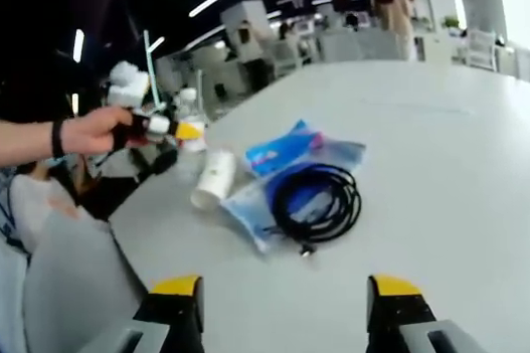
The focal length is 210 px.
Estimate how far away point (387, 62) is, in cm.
76.7
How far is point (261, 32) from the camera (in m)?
2.806
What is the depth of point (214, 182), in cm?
29.8
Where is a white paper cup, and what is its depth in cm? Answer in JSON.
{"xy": [218, 175], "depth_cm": 30.8}
